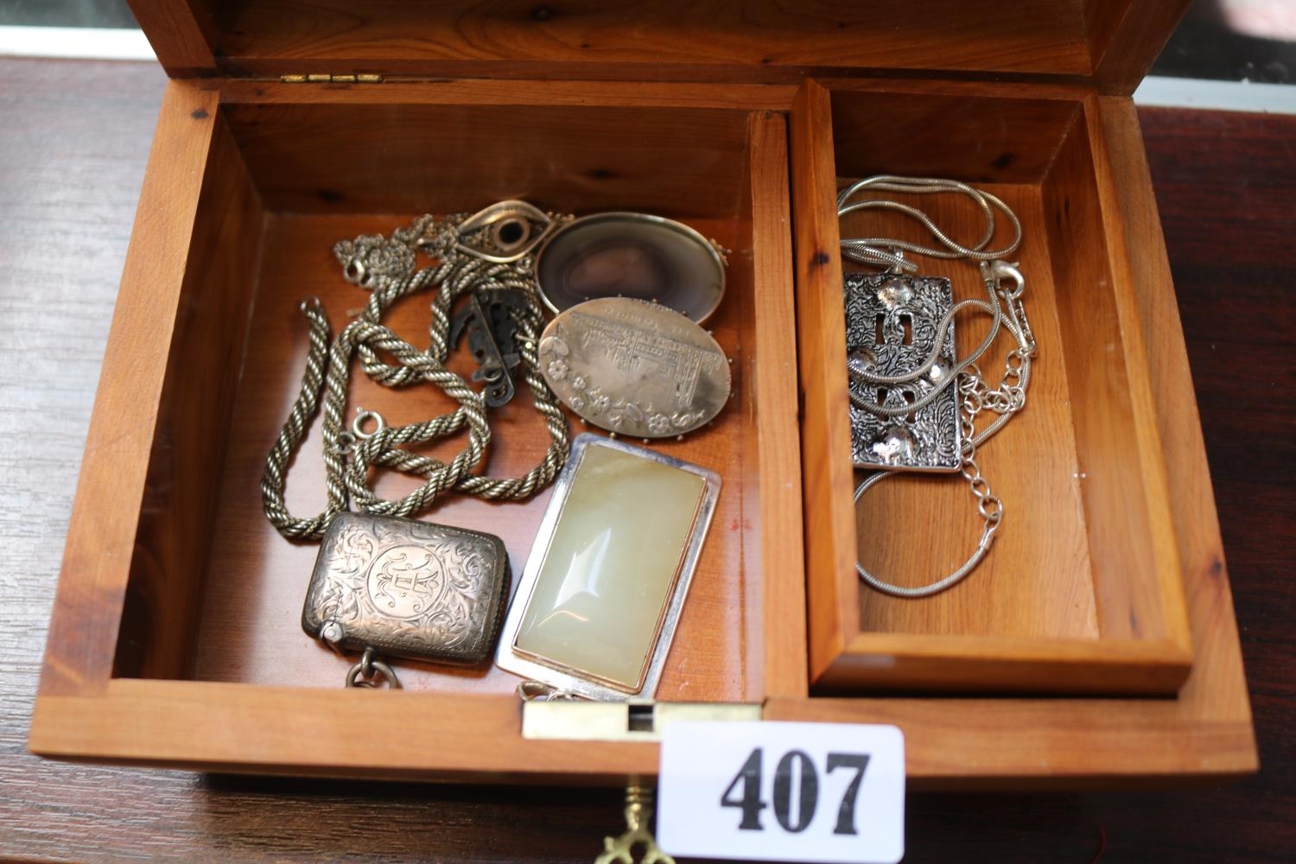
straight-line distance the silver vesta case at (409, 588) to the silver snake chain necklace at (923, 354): 13.8 cm
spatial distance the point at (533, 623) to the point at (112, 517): 9.9 cm
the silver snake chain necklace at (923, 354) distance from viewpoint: 43.6 cm
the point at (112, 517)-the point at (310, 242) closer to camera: the point at (112, 517)
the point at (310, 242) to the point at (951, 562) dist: 18.7 cm
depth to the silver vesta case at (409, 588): 40.9 cm
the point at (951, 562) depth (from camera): 41.6 cm
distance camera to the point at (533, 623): 41.5 cm
